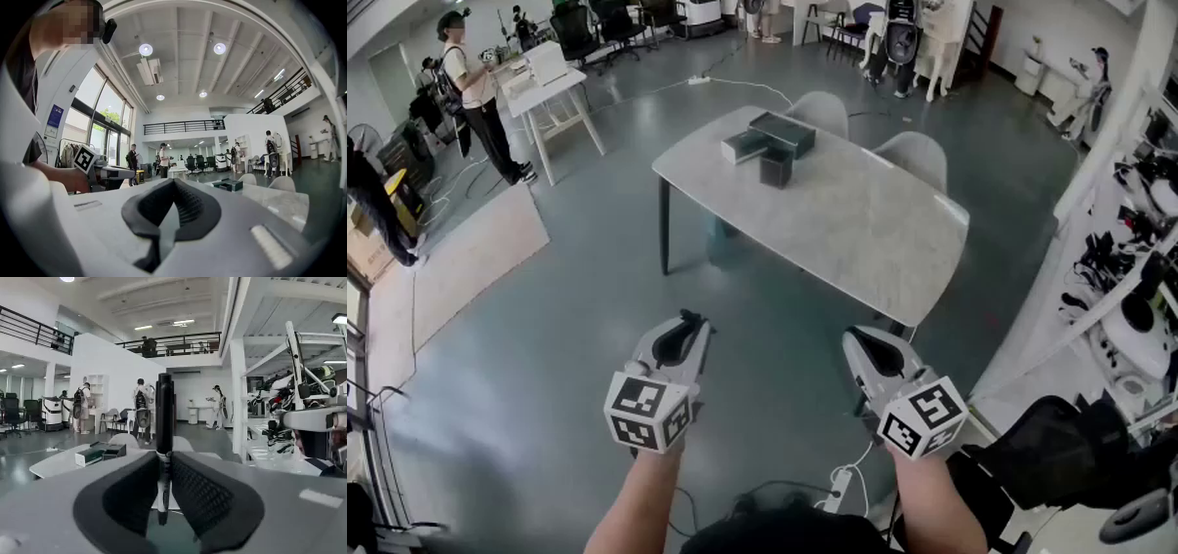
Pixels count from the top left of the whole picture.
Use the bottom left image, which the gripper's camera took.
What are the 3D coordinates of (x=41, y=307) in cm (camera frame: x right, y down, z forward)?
(-479.5, -360.4, 316.4)

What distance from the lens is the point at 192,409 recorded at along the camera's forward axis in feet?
20.66

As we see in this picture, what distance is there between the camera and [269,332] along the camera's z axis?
2.87 metres

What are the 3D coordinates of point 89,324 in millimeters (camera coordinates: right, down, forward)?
(-4459, -4632, 6016)

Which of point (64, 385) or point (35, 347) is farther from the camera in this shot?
point (64, 385)

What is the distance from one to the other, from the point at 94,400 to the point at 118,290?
5246mm

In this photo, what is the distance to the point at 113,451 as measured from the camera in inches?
36.05

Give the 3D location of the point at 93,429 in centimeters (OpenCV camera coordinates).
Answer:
(-270.8, 57.2, 471.2)

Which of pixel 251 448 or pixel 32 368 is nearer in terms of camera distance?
pixel 251 448

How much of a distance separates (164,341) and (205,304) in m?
3.14

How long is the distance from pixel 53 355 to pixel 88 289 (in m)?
3.83

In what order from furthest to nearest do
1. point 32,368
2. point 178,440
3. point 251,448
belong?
point 32,368, point 251,448, point 178,440

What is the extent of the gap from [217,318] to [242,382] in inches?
198.98

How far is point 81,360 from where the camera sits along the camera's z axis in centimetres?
485.2

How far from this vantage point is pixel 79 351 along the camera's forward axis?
4.86 metres

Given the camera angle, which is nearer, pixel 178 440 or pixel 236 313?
pixel 178 440

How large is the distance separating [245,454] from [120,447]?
2.90 meters

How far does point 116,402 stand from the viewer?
4.72 m

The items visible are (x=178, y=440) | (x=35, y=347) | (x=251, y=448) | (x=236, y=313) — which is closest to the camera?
(x=178, y=440)

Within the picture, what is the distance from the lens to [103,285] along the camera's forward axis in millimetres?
4589

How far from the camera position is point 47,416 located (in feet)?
12.49

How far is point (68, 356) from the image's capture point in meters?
4.92

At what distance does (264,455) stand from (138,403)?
2.75 meters
